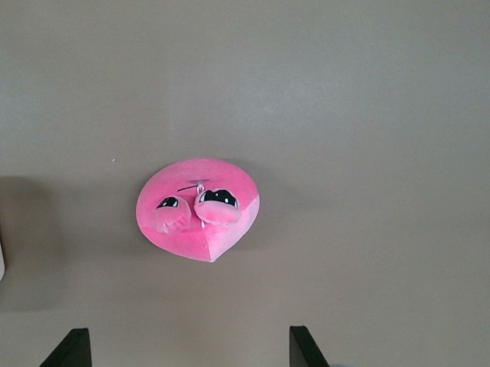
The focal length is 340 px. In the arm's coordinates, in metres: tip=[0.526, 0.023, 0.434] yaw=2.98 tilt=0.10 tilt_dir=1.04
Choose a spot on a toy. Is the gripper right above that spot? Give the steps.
Toy: pixel (198, 205)
Spot straight below the gripper: (209, 216)
Offset right in the picture ≈ -0.013 m
Offset up in the picture ≈ 0.013 m
Picture right, in the arm's axes = (cos(yaw), sin(yaw)) = (cos(2.98), sin(2.98)) = (-0.987, 0.161)
Picture up, in the arm's axes = (-sin(yaw), cos(yaw)) = (-0.161, -0.987)
Move = offset right × picture right + offset up × picture up = -0.013 × (-0.987, 0.161) + 0.013 × (-0.161, -0.987) = (0.011, -0.015) m
Goal = tip + move = (0.526, 0.023) + (0.011, -0.015) = (0.537, 0.008) m
Length of the move = √(0.011² + (-0.015)²) = 0.019 m
Lined up (within 0.02 m)? 0.019 < 0.02, so yes
